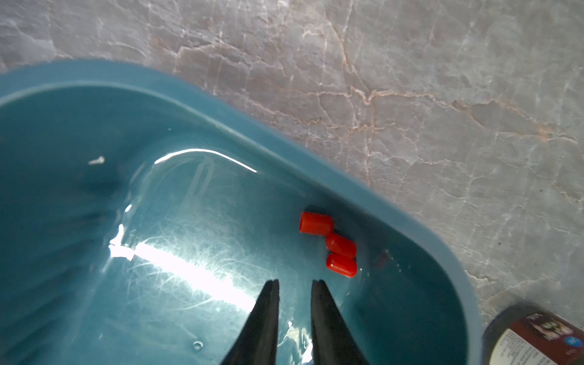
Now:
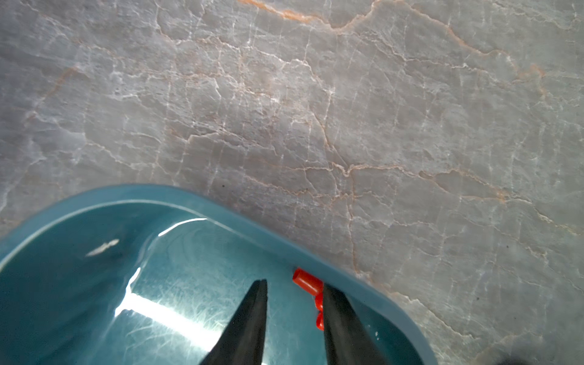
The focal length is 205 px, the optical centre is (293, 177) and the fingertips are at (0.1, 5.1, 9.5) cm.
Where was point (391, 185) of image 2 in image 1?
[418, 116]
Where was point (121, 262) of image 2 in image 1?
[110, 194]
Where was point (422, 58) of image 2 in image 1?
out of view
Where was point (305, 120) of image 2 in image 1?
[320, 31]
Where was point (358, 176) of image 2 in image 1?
[380, 105]
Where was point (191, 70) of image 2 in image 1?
out of view
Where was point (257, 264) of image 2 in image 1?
[262, 203]
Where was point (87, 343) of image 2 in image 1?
[85, 276]
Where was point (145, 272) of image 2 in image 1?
[140, 208]
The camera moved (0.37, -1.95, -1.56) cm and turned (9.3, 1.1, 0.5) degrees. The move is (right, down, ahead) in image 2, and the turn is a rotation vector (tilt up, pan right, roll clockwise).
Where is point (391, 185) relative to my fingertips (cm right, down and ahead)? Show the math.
In image 1: (418, 116)
Lens distortion: small, but non-square pixels can throw off triangulation
Estimated depth ≈ 14.4 cm
Right of the camera = (x − centre x) × depth ÷ focal length = (391 − 293) × 14.4 ÷ 205 = 6.9 cm
Down from the camera = (y − centre y) × depth ÷ focal length = (185 − 177) × 14.4 ÷ 205 = 0.6 cm
Offset = (right, down, depth) − fingertips = (6.9, 0.6, 14.4) − (0.1, 5.1, 9.5) = (6.8, -4.5, 4.9) cm
If I closed now, would that point be between the fingertips? no
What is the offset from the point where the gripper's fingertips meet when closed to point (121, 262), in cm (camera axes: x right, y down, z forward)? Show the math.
In image 1: (110, 194)
Lens distortion: small, but non-square pixels can throw off triangulation
Estimated depth ≈ 11.3 cm
Right of the camera ≈ -9.5 cm
Down from the camera ≈ 4.4 cm
Offset = (right, down, depth) − fingertips = (-9.5, 4.4, 11.3) − (0.1, 5.1, 9.5) = (-9.6, -0.7, 1.8) cm
If I closed now, would that point be between the fingertips? no
